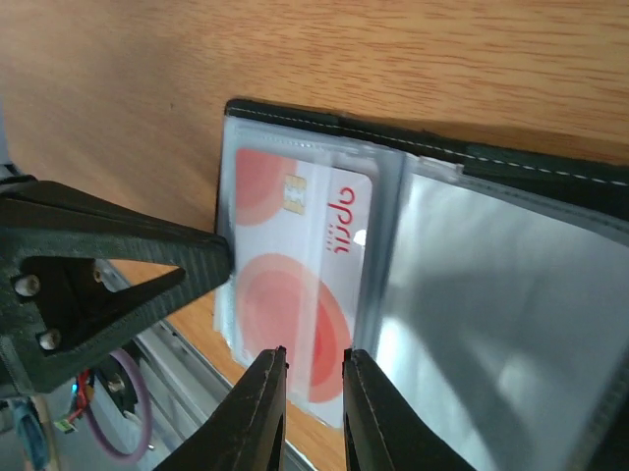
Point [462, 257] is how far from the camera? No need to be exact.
Point [462, 257] sits about 10 centimetres away.

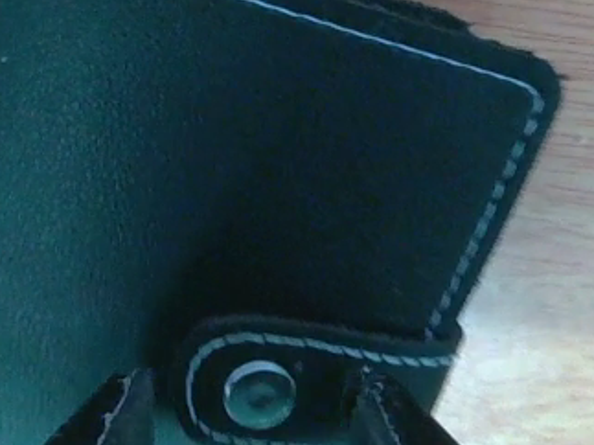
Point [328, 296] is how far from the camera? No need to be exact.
Point [328, 296] sits about 10 centimetres away.

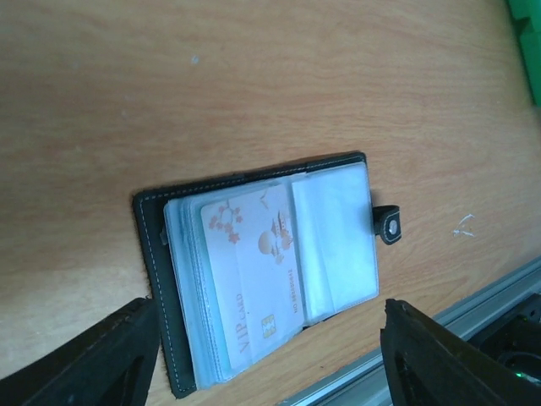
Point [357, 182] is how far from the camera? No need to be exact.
Point [357, 182] sits about 21 centimetres away.

